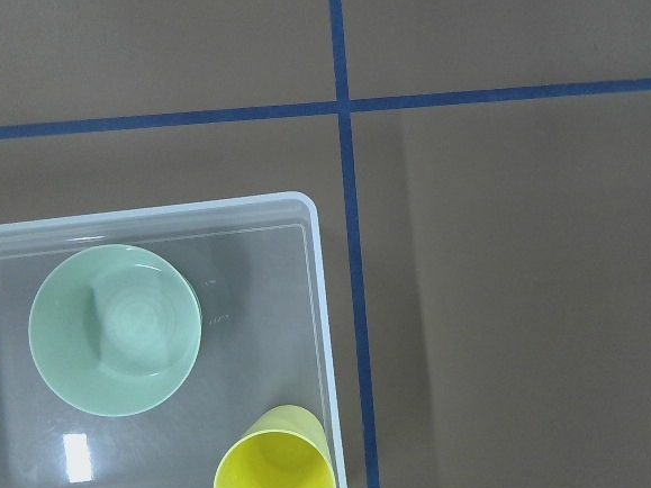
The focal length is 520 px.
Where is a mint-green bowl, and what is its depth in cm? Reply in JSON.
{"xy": [115, 322], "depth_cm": 40.7}
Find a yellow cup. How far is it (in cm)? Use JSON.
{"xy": [279, 462], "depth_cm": 40.4}
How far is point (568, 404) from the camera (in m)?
0.41
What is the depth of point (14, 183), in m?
0.41
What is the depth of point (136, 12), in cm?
40.9
